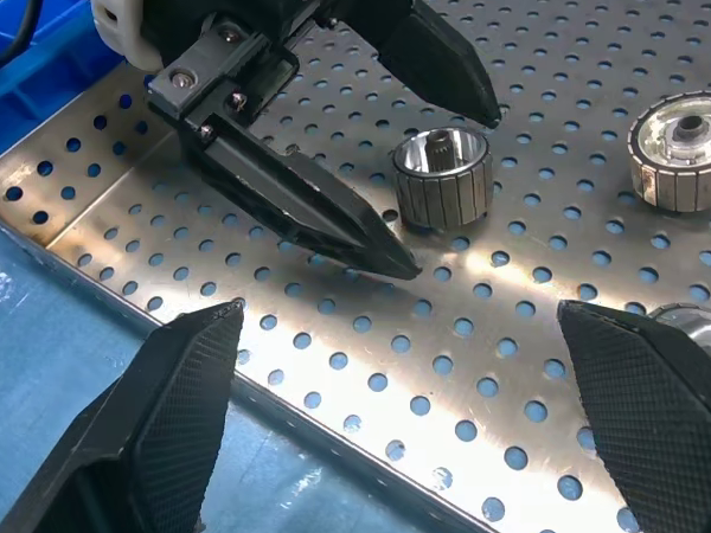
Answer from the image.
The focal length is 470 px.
(1) Could you tell me how far apart pixel column 344, row 8 and pixel column 84, row 82 really are? In centimeters, please. Digits only.
Solution: 12.1
(2) Can you estimate how far pixel column 497, row 423 is from pixel column 132, row 59? In centimeters, please. Digits only.
Solution: 16.3
(3) Guess how far pixel column 344, row 8 is from the lens. In centimeters, please. Digits only.
Solution: 16.9
(4) Is pixel column 132, row 59 less than 23 centimeters from the camera? True or false?
Solution: True.
(5) Checking: how far is pixel column 497, row 423 from my camera right now? In centimeters, please. Digits only.
Solution: 14.6
(6) Can you tell how far pixel column 280, row 405 is from the camera? In centimeters, please. Digits only.
Solution: 15.7
